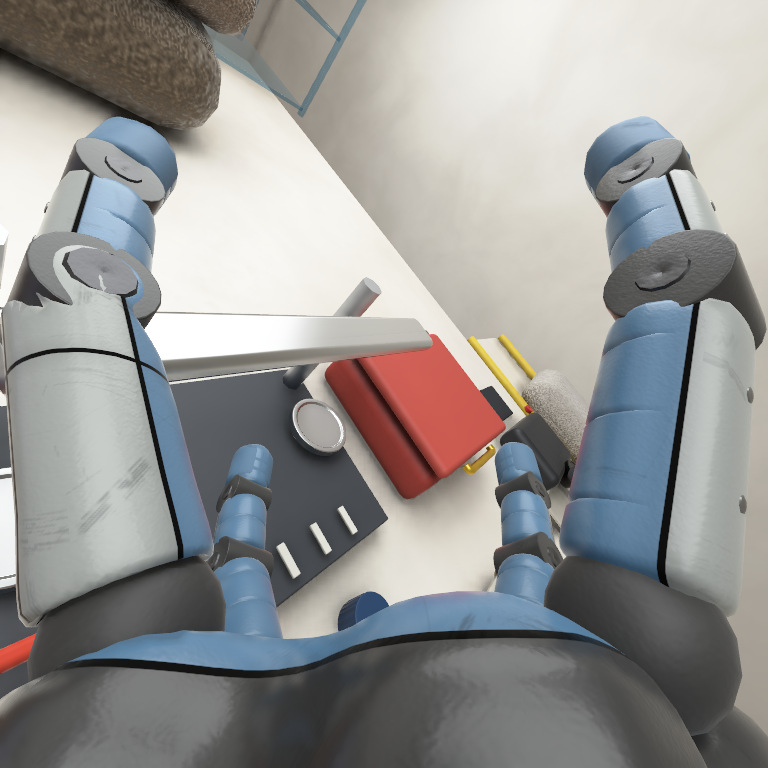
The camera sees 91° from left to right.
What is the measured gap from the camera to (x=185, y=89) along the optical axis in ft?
2.000

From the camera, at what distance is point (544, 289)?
1622 millimetres

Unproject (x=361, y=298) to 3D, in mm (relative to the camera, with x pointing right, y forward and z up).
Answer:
(-23, 378, 86)

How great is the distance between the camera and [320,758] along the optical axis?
0.025 metres

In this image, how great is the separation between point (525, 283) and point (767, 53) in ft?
3.140

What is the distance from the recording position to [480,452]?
28.71 inches

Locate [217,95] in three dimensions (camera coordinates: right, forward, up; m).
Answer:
(-0.294, 0.665, 0.509)

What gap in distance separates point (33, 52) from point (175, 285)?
0.396 metres

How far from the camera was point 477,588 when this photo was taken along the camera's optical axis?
49.5 centimetres

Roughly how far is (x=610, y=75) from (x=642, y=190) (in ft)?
6.254

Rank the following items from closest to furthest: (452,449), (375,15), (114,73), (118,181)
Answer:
(118,181), (452,449), (114,73), (375,15)

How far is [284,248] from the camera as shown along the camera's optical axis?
2.350 ft

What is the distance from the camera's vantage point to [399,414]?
1.571ft

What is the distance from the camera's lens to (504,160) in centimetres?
164.2

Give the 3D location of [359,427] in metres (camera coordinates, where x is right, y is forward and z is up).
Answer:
(-0.034, 0.519, -0.060)

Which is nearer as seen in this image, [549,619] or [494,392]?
[549,619]

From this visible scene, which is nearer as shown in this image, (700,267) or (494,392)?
(700,267)

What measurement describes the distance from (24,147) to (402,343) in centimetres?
52.8

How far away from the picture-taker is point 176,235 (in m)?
0.534

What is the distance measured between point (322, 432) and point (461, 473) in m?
0.307

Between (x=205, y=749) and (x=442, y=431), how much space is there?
48.5 centimetres

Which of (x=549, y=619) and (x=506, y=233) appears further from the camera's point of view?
(x=506, y=233)

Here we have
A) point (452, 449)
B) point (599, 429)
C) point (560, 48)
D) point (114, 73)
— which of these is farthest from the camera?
point (560, 48)
